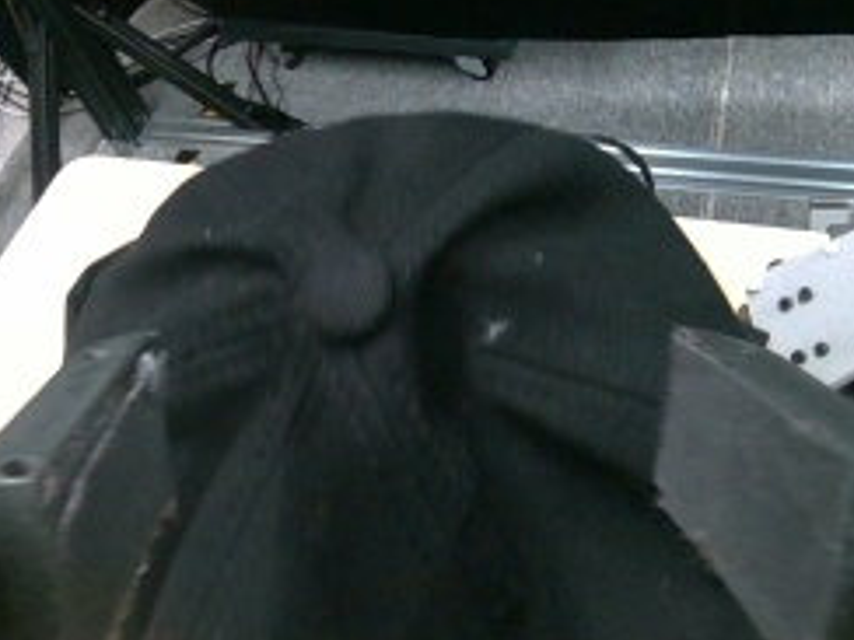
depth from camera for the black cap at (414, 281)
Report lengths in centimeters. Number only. 13.7
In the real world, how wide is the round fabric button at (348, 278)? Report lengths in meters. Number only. 0.016
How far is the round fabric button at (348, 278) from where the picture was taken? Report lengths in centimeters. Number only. 13.6
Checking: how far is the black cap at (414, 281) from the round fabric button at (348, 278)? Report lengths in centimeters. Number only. 1.2
